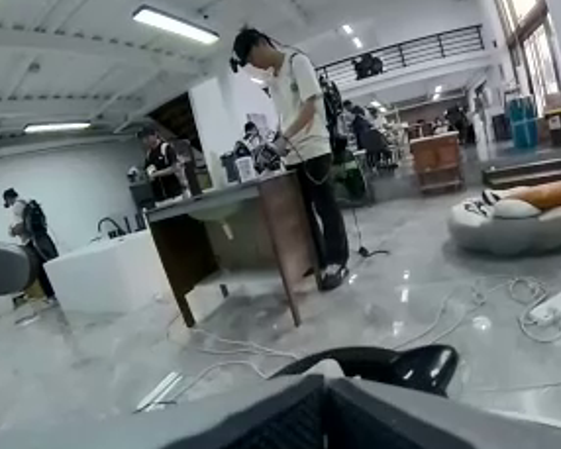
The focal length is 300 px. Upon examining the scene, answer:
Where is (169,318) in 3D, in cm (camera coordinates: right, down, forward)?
(-80.4, 66.6, 204.9)

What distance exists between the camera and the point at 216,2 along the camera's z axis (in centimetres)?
294.0

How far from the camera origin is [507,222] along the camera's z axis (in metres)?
1.277

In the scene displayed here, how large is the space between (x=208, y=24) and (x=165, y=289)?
3.181m

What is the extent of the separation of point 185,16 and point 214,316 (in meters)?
3.310

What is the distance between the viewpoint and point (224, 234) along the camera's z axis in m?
2.003

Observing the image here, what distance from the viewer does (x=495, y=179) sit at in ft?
9.519

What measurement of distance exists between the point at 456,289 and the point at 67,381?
225.8 centimetres

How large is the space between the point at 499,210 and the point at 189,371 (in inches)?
70.23

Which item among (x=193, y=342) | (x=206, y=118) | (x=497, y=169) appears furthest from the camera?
(x=206, y=118)

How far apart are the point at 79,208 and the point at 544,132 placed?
8.367 m

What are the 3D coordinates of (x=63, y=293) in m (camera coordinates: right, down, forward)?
(-2.318, 0.704, 2.827)

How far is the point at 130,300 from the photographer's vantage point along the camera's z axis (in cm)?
241.5

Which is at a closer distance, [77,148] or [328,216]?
[328,216]

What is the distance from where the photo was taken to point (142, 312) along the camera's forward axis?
231.7 centimetres

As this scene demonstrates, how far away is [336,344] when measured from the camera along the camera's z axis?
1211mm

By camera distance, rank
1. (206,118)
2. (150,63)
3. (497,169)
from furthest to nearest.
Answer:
(206,118)
(150,63)
(497,169)

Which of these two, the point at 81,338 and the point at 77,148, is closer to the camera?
the point at 81,338

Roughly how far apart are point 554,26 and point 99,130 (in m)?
8.308

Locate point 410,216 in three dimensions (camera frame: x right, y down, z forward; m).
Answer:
(1.304, -0.084, 2.799)

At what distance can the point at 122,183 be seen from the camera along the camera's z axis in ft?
20.429

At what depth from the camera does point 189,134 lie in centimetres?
580.3

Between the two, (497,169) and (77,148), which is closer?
(497,169)
